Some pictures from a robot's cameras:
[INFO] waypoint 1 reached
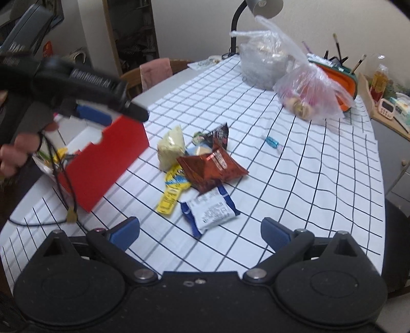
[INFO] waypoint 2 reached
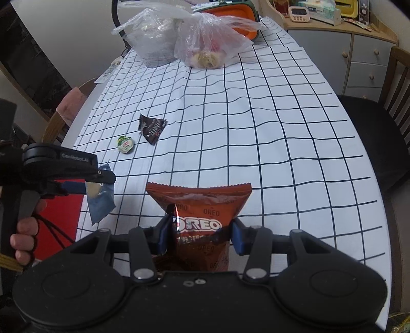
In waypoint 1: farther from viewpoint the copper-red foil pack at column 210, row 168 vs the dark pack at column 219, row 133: The dark pack.
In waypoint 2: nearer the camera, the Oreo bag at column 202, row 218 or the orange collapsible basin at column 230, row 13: The Oreo bag.
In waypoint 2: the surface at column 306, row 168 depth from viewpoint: 24cm.
